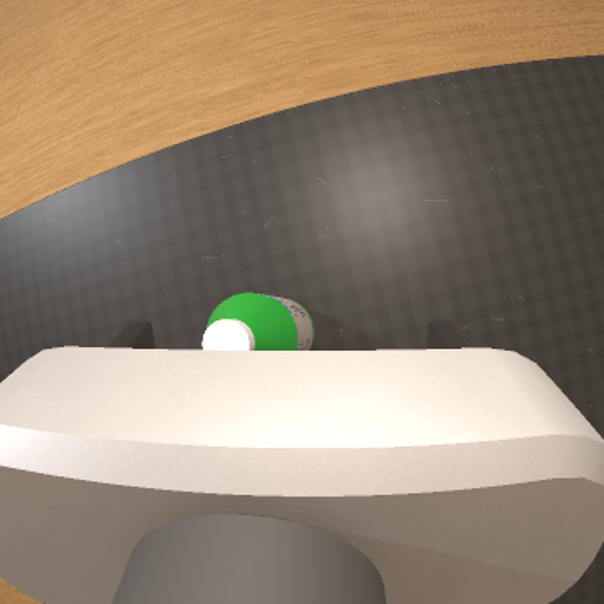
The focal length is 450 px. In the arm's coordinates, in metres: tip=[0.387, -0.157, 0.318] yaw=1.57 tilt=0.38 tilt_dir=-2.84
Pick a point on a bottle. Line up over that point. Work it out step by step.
Bottle: at (260, 322)
Where the gripper would land: (339, 322)
Gap right in the picture ≈ -0.042 m
Gap up in the picture ≈ 0.003 m
Picture right, in the arm's axes = (cos(yaw), sin(yaw)) = (cos(1.57), sin(1.57)) = (0.001, 1.000)
Picture up, in the arm's axes = (-sin(yaw), cos(yaw)) = (-1.000, 0.001)
Move = gap right × picture right + gap up × picture up = -0.042 × (0.001, 1.000) + 0.003 × (-1.000, 0.001) = (-0.003, -0.042) m
Target = tip + move = (0.387, -0.157) + (-0.003, -0.042) = (0.384, -0.199) m
Distance to move = √((-0.003)² + (-0.042)²) = 0.042 m
Lined up to begin with (within 0.02 m)? 0.042 ≥ 0.02, so no
